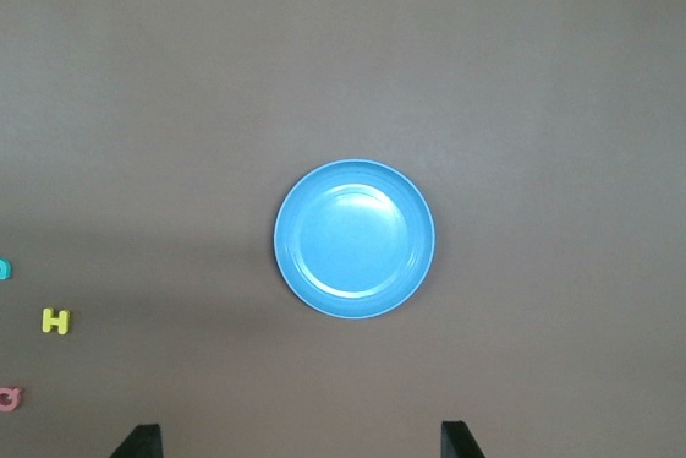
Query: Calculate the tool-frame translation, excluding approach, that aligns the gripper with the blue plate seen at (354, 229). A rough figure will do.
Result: 40 mm right, then 43 mm up
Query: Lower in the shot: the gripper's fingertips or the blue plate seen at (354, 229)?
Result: the gripper's fingertips
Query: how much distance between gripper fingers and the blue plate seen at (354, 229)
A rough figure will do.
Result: 447 mm
